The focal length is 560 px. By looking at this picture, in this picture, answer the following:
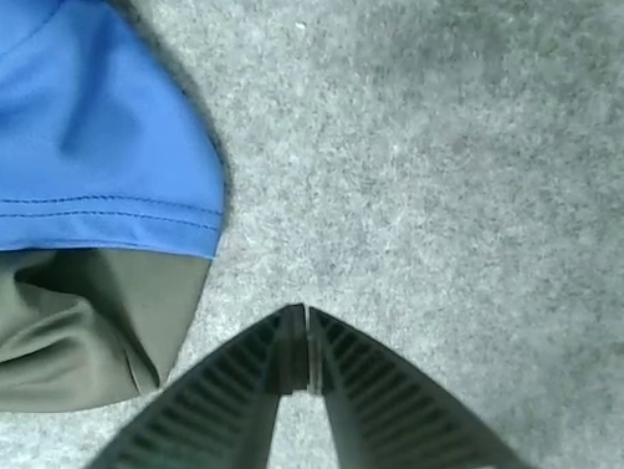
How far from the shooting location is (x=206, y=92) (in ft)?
0.66

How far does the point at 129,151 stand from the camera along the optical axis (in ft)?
0.64

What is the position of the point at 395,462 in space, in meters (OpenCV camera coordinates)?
(0.012, 0.034, 0.083)

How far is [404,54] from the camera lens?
0.20m

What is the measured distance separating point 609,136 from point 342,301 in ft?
0.39

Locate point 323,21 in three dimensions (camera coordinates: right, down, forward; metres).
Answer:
(0.004, -0.073, 0.193)

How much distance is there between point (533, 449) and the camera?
24.6 centimetres

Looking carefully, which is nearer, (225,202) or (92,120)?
(92,120)

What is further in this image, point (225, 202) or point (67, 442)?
point (67, 442)

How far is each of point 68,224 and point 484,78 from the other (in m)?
0.15

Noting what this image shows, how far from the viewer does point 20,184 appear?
0.18 metres

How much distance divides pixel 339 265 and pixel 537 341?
0.09 meters

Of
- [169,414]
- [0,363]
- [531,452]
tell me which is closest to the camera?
[169,414]

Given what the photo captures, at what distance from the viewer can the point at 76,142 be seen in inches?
7.10

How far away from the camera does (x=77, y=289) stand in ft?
0.71

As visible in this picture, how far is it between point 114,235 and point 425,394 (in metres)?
0.14

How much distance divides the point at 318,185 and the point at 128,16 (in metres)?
0.09

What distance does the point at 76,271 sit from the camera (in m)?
0.22

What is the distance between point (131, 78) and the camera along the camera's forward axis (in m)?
0.19

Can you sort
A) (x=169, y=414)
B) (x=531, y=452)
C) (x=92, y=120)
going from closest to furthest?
1. (x=169, y=414)
2. (x=92, y=120)
3. (x=531, y=452)

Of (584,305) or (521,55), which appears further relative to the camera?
(584,305)

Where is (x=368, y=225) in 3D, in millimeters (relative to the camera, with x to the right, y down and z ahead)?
(22, -3, 216)

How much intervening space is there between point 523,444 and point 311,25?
0.20 metres
